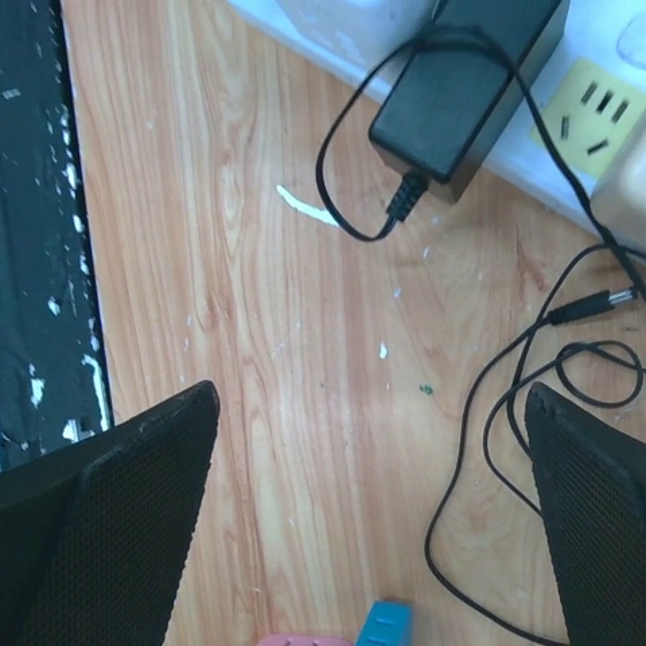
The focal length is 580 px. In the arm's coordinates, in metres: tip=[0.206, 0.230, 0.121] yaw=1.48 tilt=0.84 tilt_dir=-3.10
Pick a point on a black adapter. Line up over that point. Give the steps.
Black adapter: at (447, 108)
Where the gripper would land: (415, 356)
Gap right in the picture ≈ 0.018 m
Gap up in the picture ≈ 0.081 m
Picture right, in the arm's axes = (cos(yaw), sin(yaw)) = (cos(1.48), sin(1.48)) = (0.091, 0.996)
Picture up, in the arm's axes = (-sin(yaw), cos(yaw)) = (-0.996, 0.091)
Move = gap right × picture right + gap up × picture up = 0.018 × (0.091, 0.996) + 0.081 × (-0.996, 0.091) = (-0.079, 0.025) m
New position = tip + move = (0.206, 0.230) + (-0.079, 0.025) = (0.127, 0.255) m
Length of the move = √((-0.079)² + 0.025²) = 0.083 m
Lined up to begin with (within 0.02 m)? 0.083 ≥ 0.02, so no
